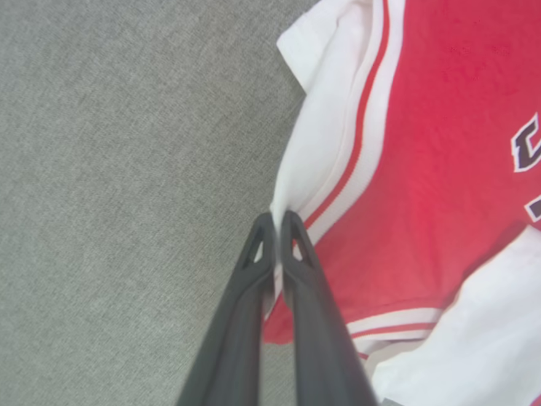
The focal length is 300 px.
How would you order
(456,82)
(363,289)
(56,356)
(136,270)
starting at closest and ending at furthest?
(456,82) → (363,289) → (136,270) → (56,356)

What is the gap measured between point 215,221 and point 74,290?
103mm

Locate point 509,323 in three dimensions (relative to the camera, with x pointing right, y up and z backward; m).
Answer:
(0.136, -0.069, -0.158)

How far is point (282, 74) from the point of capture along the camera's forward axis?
0.508 feet

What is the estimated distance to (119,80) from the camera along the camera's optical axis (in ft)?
0.553

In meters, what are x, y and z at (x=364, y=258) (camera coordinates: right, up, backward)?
(0.052, -0.030, -0.161)

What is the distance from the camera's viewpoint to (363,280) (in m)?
0.163

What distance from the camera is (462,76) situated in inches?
5.50

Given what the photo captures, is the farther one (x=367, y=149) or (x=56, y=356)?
(x=56, y=356)

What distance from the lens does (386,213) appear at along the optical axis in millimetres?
156

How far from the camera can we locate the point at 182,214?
0.573 ft

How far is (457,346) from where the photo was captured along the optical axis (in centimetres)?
16.2

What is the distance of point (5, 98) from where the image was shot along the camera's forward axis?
0.184 metres

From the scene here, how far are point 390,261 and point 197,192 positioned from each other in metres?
0.113

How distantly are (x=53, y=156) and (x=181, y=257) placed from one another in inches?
3.76

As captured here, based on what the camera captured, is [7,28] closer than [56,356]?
Yes

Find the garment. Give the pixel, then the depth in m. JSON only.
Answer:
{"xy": [454, 141], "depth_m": 0.146}

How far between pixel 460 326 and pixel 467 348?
17mm
